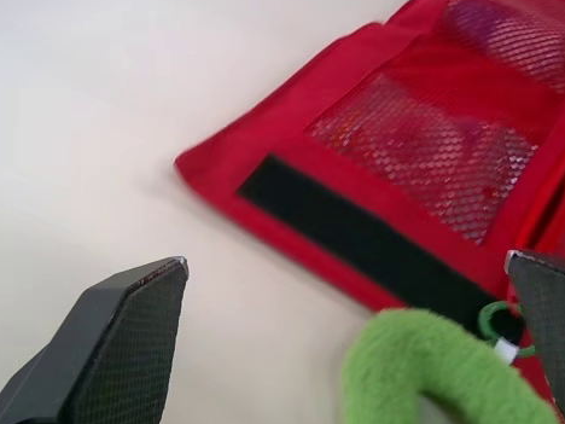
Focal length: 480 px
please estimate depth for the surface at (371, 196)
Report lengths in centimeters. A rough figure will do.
19
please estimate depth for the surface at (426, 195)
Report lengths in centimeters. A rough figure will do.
19
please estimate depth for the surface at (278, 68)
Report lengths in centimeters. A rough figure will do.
26
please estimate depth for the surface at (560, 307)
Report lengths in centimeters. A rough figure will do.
8
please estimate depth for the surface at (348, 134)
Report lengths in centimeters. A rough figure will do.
21
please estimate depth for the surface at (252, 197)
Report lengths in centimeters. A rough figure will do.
19
